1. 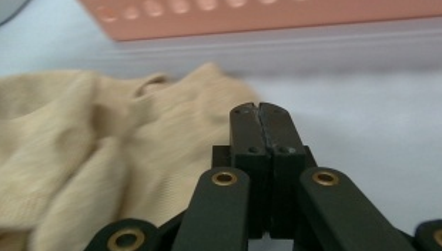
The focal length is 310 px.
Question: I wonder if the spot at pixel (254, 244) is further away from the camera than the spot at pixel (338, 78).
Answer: No.

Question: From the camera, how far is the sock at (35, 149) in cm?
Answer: Roughly 9.9 centimeters from the viewpoint.

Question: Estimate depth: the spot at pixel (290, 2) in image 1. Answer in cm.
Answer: 13.7 centimeters, roughly.

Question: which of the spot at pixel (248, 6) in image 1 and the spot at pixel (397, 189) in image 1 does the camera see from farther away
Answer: Probably the spot at pixel (248, 6) in image 1.

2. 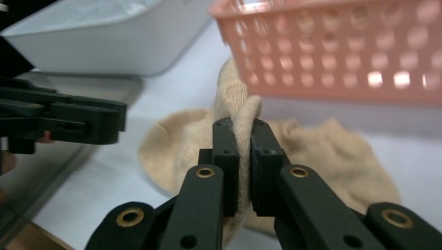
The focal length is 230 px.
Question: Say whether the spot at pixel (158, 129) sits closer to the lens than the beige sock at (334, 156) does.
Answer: No.

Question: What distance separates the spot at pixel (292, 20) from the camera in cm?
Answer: I'd estimate 14.6 centimeters.

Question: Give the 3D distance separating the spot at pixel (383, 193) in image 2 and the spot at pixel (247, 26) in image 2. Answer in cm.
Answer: It's about 13.6 centimeters.

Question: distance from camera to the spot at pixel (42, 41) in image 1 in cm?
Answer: Close to 21.9 centimeters.

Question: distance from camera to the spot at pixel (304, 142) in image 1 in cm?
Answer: About 11.7 centimeters.

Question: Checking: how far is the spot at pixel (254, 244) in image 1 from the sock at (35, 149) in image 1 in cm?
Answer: That's roughly 7.3 centimeters.

